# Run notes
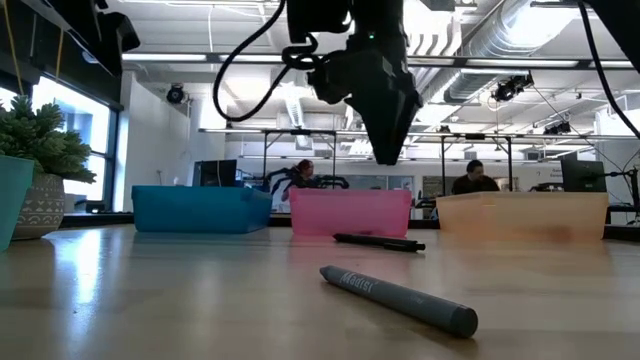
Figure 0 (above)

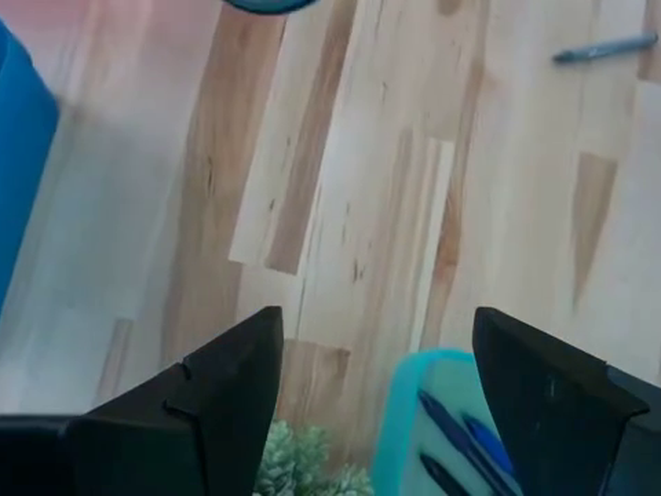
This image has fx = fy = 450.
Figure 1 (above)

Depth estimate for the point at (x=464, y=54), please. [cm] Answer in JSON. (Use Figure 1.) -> {"estimate_cm": 31.9}
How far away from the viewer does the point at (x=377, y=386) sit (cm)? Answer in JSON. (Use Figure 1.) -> {"estimate_cm": 28.3}
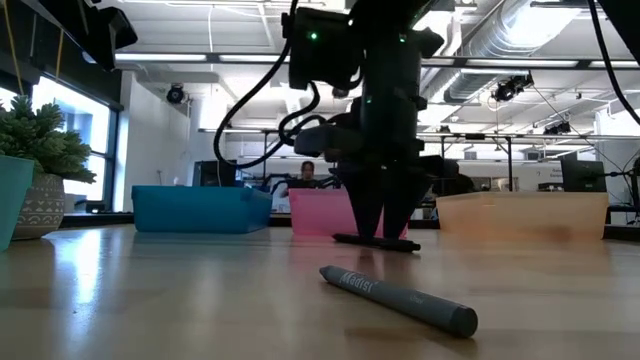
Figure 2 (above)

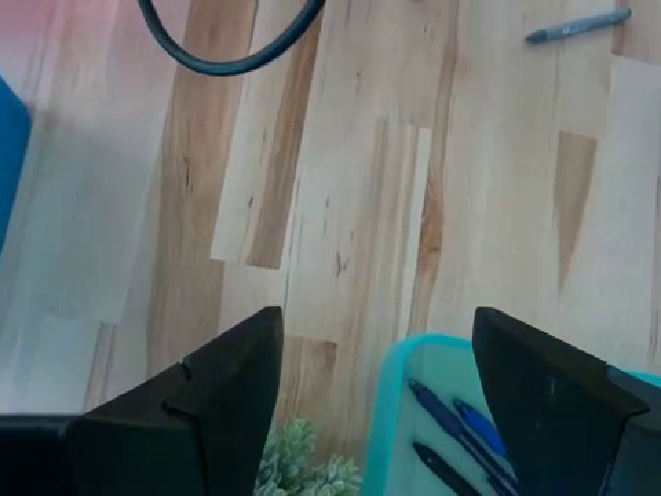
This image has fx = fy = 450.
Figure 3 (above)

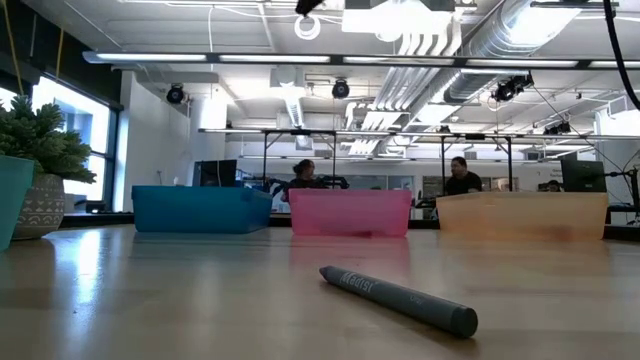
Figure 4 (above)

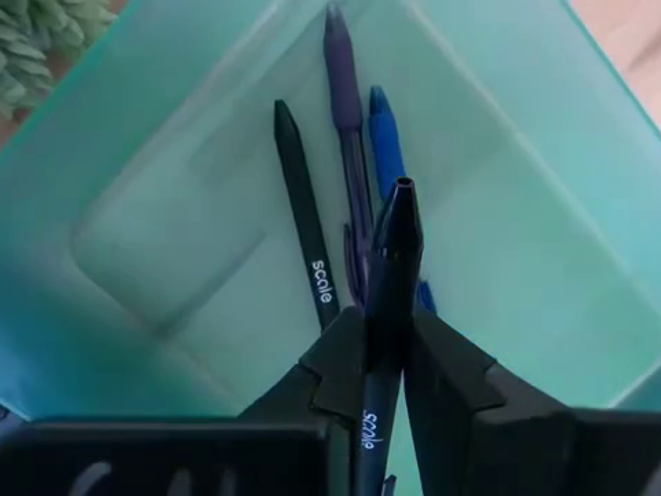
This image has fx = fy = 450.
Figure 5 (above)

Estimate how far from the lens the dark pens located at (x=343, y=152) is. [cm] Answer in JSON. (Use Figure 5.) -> {"estimate_cm": 18.0}
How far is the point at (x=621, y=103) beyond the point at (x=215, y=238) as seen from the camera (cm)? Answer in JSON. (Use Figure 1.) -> {"estimate_cm": 4.6}
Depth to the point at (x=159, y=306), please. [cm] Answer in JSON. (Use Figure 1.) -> {"estimate_cm": 27.4}
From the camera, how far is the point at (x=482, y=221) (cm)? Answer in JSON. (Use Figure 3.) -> {"estimate_cm": 30.5}
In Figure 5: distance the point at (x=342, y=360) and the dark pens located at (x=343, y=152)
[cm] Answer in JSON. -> {"estimate_cm": 11.9}
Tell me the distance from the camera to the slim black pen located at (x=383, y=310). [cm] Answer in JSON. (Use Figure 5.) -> {"estimate_cm": 9.3}
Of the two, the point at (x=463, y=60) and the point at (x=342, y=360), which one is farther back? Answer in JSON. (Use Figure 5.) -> {"estimate": "point at (x=463, y=60)"}
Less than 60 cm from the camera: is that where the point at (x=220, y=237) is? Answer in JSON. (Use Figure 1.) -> {"estimate": true}
